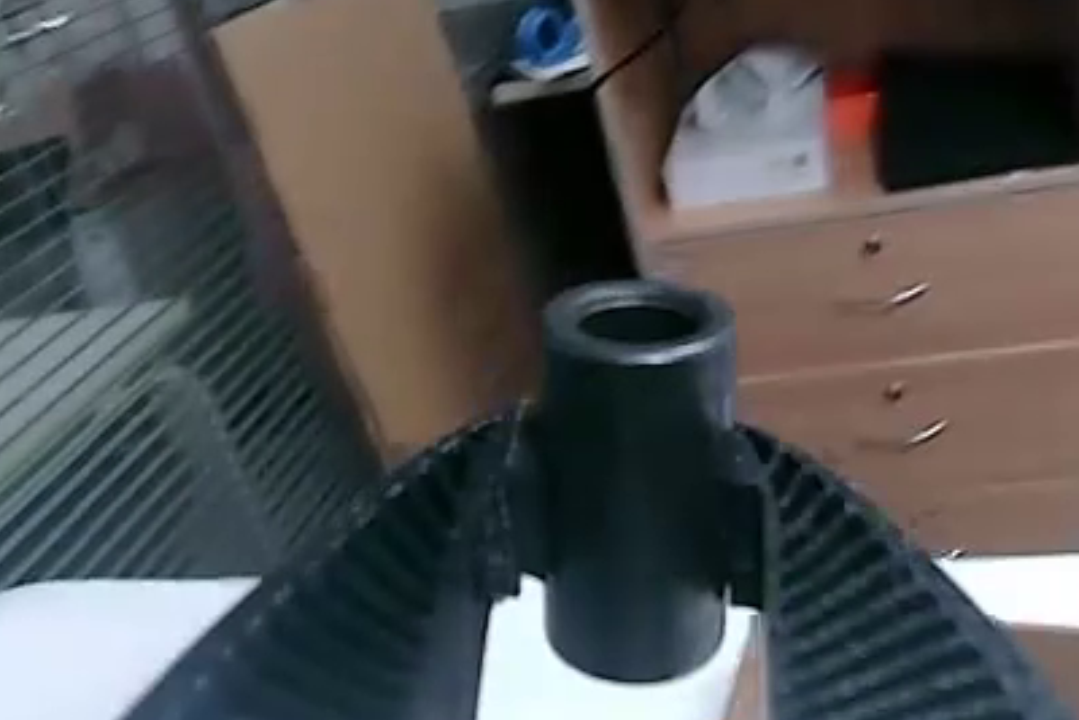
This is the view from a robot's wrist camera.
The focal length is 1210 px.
Can I get the width of the black cylindrical sleeve, in cm? Digits only. -> 1.9
The length of the black cylindrical sleeve is what, in cm? Digits only. -> 4.6
what depth is the black cylindrical sleeve at
Measure in cm. Digits only. -> 12.9
